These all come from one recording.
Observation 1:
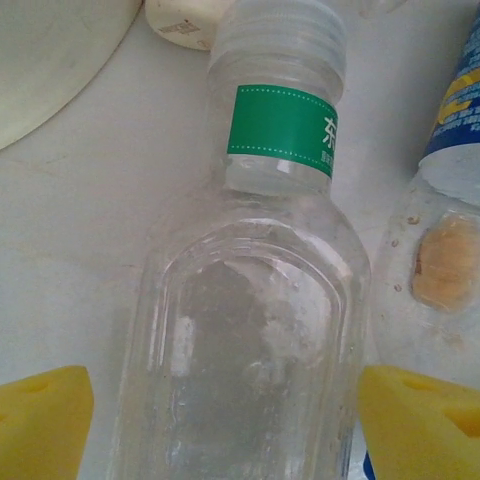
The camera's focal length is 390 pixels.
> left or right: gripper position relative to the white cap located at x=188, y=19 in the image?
right
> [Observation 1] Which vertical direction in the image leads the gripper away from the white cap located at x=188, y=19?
down
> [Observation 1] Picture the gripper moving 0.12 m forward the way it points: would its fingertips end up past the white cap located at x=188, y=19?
yes
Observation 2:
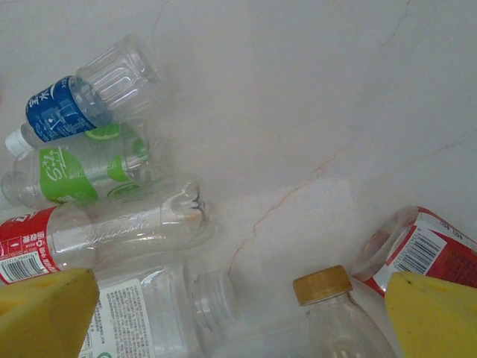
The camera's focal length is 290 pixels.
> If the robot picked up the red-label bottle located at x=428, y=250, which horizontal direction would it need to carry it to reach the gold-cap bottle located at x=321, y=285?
left
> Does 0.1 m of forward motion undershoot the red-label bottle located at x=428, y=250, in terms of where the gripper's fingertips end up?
no
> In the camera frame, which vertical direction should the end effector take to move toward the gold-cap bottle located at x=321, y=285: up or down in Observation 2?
down
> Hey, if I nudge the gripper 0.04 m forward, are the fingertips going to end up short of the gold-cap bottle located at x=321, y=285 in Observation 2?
yes
